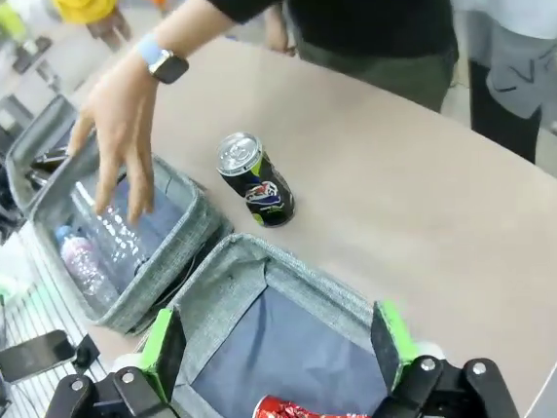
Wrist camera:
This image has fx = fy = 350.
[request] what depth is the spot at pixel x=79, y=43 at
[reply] 71.4 in.
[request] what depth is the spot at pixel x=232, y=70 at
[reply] 26.4 in.
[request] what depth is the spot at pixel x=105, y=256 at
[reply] 20.3 in.
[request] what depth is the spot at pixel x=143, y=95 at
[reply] 14.0 in.
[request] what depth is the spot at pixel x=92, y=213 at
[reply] 22.1 in.
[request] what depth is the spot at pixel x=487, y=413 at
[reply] 2.9 in.
